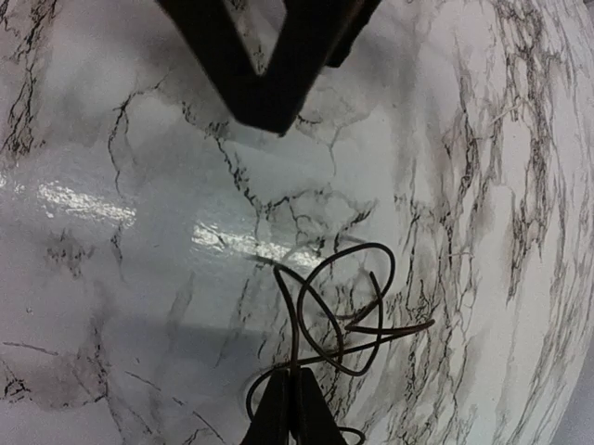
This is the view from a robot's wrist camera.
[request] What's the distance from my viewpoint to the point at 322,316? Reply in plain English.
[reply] The point at 322,316 appears at a camera distance of 12 cm.
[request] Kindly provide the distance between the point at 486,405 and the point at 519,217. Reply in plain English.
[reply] The point at 486,405 and the point at 519,217 sit about 14 cm from each other.
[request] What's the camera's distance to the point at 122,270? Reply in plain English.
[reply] In camera coordinates, the point at 122,270 has a depth of 9 cm.
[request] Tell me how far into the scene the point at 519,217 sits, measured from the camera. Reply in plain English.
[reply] The distance between the camera and the point at 519,217 comes out to 17 cm.
